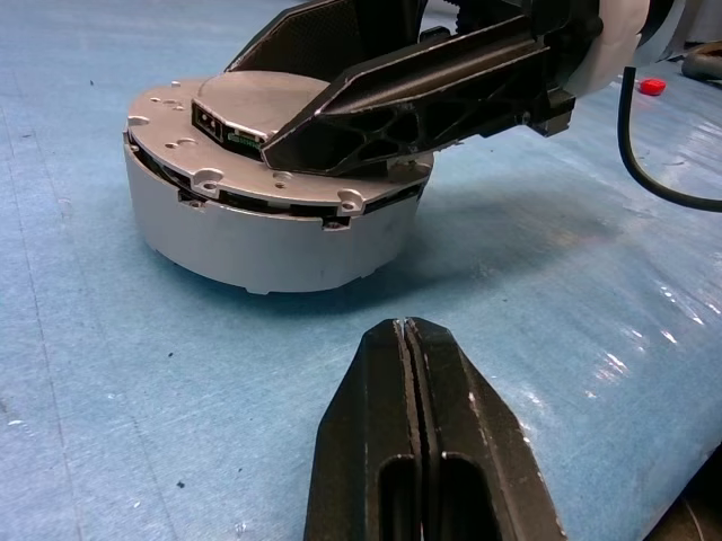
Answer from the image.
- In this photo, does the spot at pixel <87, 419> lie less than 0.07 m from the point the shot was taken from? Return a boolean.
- false
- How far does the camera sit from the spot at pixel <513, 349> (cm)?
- 15.9 cm
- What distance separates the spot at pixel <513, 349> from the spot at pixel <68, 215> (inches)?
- 6.6 in
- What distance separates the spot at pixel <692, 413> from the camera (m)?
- 0.155 m
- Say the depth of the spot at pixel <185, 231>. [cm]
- 11.4 cm
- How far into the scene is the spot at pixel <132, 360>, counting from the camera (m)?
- 0.122 m
